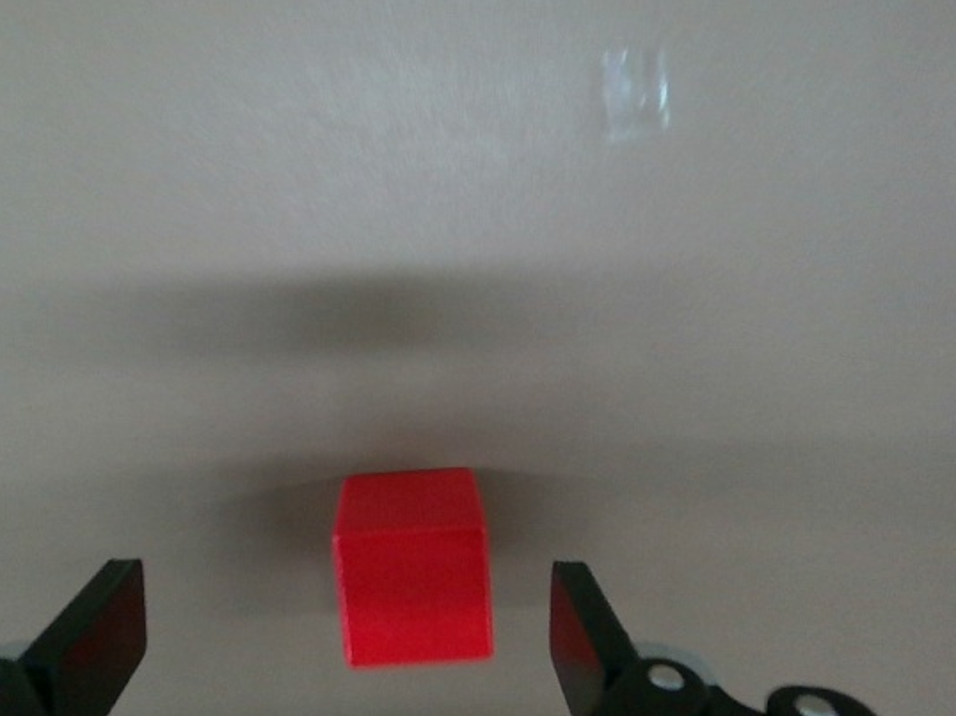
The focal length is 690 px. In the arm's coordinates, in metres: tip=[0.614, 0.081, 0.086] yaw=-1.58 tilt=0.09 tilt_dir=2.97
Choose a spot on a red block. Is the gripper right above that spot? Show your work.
Red block: at (409, 539)
Going straight down, the gripper lands at: (369, 437)
Gap right in the picture ~ 0.015 m
Gap up in the picture ~ -0.017 m
Picture right, in the arm's axes = (cos(yaw), sin(yaw)) = (cos(-1.58), sin(-1.58)) = (-0.009, -1.000)
Picture up, in the arm's axes = (-sin(yaw), cos(yaw)) = (1.000, -0.009)
Move = gap right * picture right + gap up * picture up = 0.015 * (-0.009, -1.000) + (-0.017) * (1.000, -0.009) = (-0.017, -0.015) m
New position = tip + move = (0.614, 0.081) + (-0.017, -0.015) = (0.597, 0.066) m
Length of the move = sqrt((-0.017)**2 + (-0.015)**2) = 0.023 m
Lined up (within 0.02 m)? 0.023 >= 0.02, so no
